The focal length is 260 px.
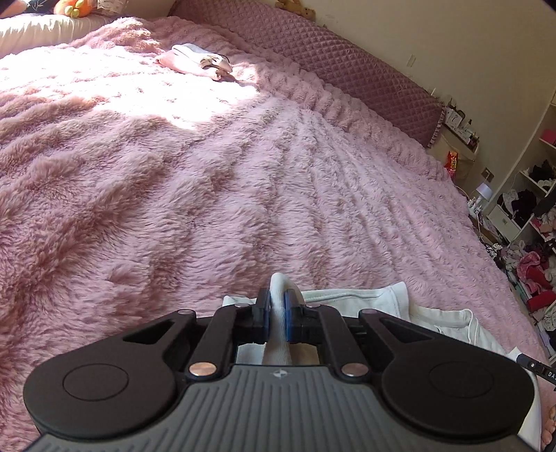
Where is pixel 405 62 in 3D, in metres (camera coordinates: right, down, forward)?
(0.953, -1.267, 1.482)

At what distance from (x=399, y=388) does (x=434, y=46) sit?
2275mm

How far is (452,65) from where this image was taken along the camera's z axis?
4.559 ft

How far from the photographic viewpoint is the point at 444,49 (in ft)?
4.368

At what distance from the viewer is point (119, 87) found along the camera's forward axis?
0.389 metres

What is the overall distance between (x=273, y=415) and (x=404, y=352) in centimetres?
4.1

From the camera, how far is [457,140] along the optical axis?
1530 millimetres

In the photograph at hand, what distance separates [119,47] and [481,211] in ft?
6.345

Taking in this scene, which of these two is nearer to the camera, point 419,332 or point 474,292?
point 419,332

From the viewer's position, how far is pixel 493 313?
38.7 centimetres

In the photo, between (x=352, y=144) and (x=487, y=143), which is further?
(x=487, y=143)

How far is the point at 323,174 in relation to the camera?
0.475 m

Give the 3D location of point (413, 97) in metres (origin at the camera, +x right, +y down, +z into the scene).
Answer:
(0.907, -0.901, 1.414)

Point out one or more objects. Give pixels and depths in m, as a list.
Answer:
- quilted purple headboard [330, 59]: 1.350 m
- fluffy pink blanket [209, 181]: 0.282 m
- white garment [365, 299]: 0.248 m

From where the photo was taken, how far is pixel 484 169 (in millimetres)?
1835

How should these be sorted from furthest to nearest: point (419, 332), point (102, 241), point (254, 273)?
1. point (254, 273)
2. point (102, 241)
3. point (419, 332)

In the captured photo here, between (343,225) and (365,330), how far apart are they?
0.881 feet

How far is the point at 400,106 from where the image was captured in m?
1.443
